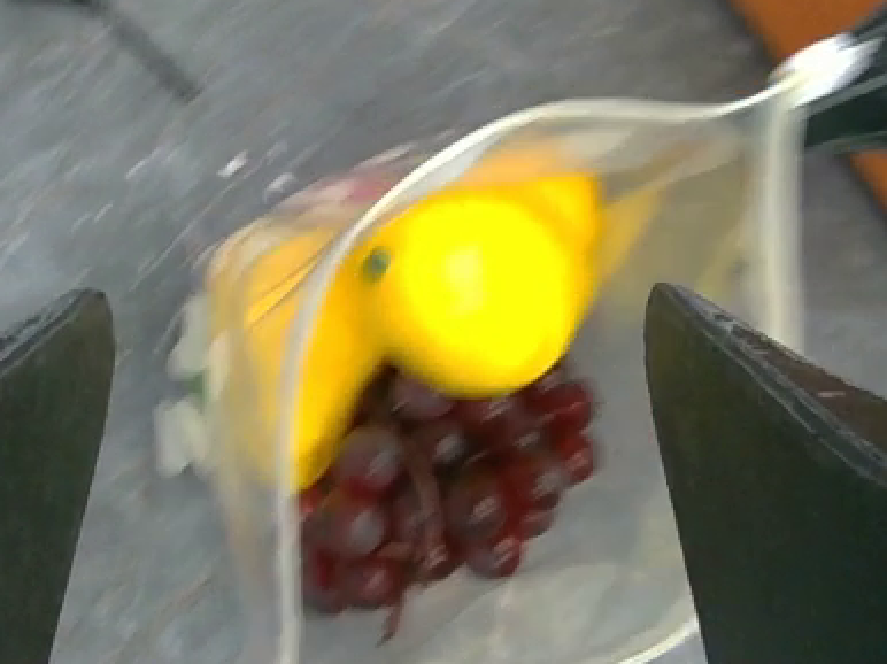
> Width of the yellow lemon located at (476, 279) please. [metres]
0.057 meters
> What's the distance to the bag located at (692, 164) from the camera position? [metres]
0.261 meters
